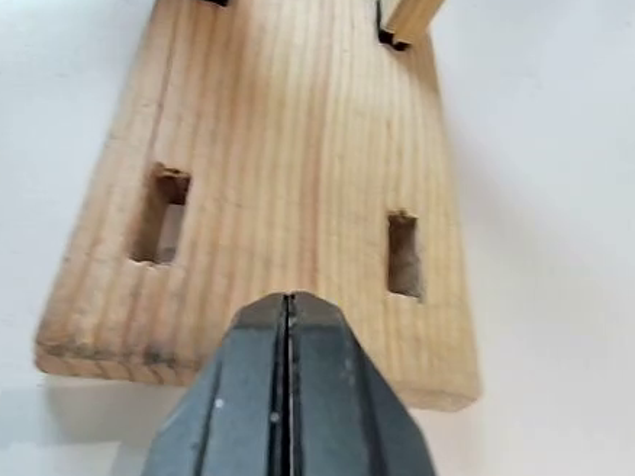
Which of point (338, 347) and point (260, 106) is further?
point (260, 106)

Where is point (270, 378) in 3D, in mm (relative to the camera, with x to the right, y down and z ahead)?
(-7, 21, 65)

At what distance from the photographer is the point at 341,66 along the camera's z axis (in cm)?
18.9

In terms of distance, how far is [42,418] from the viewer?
4.42 inches

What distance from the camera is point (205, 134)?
147 mm

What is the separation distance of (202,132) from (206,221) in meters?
0.035

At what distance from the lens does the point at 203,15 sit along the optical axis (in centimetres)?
18.0

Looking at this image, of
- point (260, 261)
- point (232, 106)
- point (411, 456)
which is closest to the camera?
point (411, 456)

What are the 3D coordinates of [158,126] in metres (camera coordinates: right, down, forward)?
(-0.051, -0.035, 0.143)

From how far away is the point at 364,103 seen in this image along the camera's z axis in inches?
7.12

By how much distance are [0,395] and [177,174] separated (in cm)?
7.9

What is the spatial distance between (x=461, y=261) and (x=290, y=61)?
102 mm

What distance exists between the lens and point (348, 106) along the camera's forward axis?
17.6 cm

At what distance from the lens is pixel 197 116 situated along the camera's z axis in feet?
0.492

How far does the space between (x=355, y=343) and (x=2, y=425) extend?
0.102 m

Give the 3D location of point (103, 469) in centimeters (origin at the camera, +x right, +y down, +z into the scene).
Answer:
(-5.6, 6.1, 10.9)

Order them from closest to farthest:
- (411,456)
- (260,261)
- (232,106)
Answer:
1. (411,456)
2. (260,261)
3. (232,106)

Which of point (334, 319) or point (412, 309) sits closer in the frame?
point (334, 319)

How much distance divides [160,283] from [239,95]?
0.080 metres

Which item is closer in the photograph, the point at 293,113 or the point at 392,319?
the point at 392,319

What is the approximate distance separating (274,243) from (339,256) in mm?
21

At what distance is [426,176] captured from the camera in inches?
6.65

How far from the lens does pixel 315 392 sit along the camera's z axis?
0.203 ft
